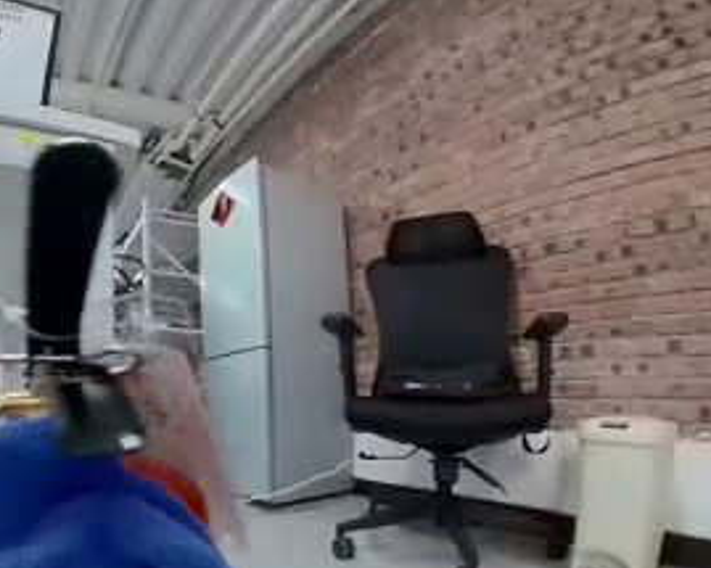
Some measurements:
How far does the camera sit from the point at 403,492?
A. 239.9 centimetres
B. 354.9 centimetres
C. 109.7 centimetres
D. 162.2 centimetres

D.

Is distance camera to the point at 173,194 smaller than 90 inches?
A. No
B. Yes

A.

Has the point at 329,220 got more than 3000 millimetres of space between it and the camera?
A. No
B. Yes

A.

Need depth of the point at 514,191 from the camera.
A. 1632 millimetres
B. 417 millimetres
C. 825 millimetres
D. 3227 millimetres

A.

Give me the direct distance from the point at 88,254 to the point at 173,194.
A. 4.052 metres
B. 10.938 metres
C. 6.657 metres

A.

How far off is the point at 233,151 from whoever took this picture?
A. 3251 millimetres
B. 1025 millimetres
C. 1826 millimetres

A.

